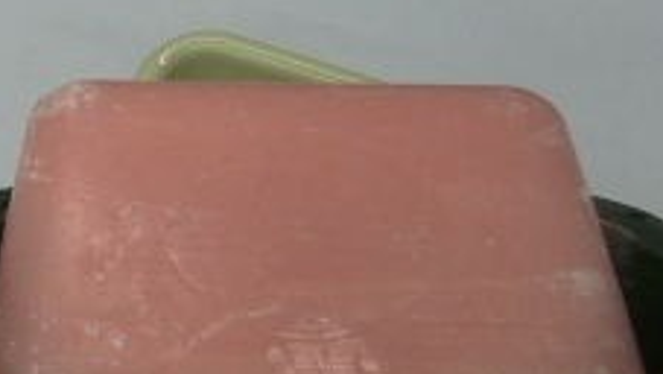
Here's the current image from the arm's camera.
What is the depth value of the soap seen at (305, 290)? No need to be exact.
roughly 7 cm
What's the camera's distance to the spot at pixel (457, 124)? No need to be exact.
roughly 9 cm
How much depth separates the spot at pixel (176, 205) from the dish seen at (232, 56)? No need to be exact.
roughly 11 cm
